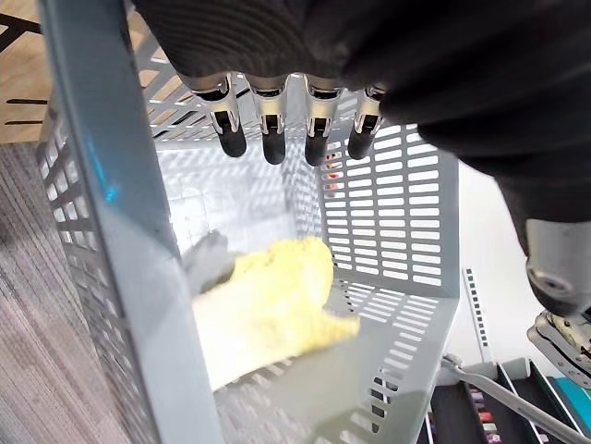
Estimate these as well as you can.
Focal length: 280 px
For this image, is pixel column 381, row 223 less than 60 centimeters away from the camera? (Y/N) Y.
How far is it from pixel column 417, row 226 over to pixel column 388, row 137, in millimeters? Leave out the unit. 105
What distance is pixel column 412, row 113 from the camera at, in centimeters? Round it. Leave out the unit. 6
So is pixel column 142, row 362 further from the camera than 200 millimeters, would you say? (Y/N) N.
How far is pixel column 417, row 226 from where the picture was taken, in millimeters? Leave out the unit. 318
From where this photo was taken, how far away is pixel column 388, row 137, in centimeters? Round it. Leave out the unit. 31
